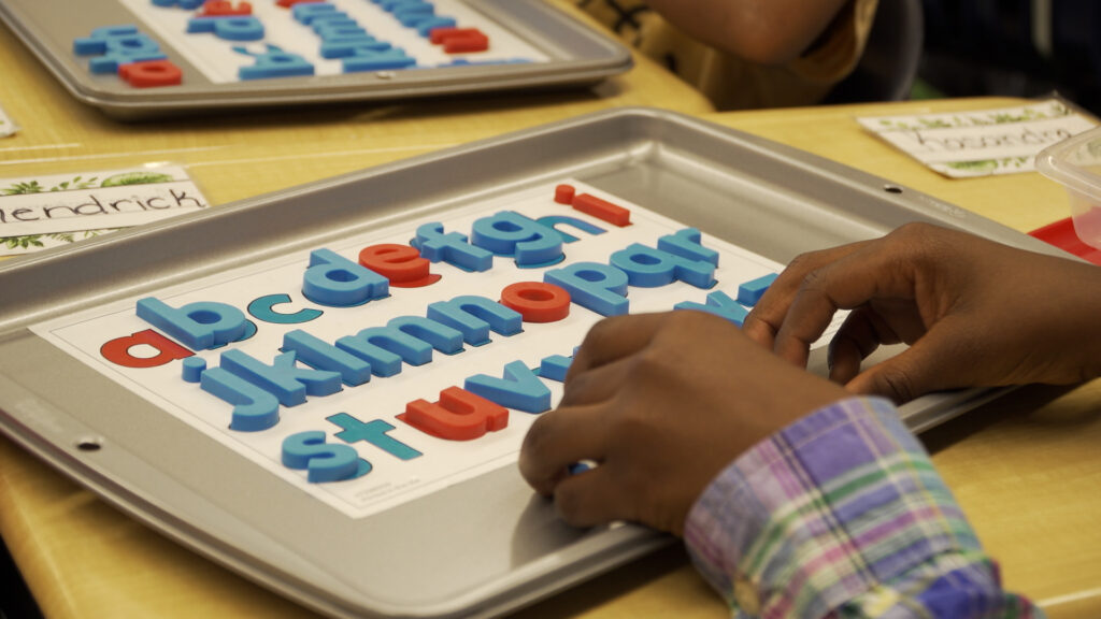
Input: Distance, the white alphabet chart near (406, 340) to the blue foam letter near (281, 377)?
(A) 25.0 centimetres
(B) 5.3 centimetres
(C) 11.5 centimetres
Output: B
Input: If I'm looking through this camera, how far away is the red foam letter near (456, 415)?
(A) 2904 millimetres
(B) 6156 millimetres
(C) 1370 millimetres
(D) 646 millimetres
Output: D
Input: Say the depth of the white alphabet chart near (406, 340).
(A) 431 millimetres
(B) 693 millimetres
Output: B
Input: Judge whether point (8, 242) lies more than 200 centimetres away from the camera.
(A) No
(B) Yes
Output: A
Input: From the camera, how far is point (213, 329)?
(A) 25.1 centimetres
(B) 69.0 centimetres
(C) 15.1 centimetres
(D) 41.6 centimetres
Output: B
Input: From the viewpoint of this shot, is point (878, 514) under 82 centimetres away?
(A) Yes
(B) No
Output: A
